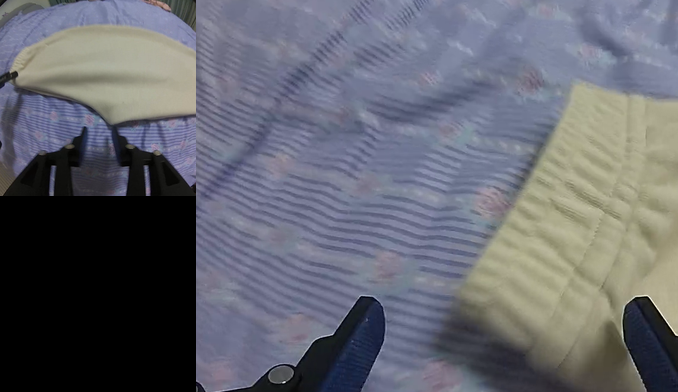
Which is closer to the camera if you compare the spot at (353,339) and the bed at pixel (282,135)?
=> Going with the spot at (353,339).
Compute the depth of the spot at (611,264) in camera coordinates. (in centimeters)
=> The depth is 13.0 cm.
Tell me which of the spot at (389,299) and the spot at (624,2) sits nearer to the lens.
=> Should be the spot at (389,299).
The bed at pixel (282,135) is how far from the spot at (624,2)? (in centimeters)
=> About 34.7 cm, straight-line.
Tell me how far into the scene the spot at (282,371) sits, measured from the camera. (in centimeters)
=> That's 7.5 cm.
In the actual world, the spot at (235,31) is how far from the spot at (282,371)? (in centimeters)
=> I get 36.1 cm.
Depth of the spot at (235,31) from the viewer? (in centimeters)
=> I'd estimate 31.1 cm.
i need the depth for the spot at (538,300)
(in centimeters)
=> About 12.7 cm.
